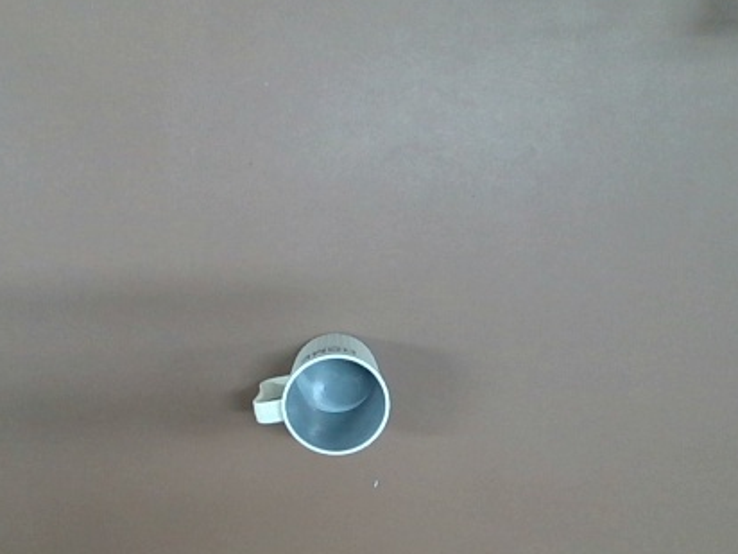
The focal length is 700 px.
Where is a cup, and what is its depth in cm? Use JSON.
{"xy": [330, 402], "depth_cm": 63.7}
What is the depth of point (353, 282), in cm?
61.9
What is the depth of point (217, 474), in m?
0.67
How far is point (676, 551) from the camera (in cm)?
65.9
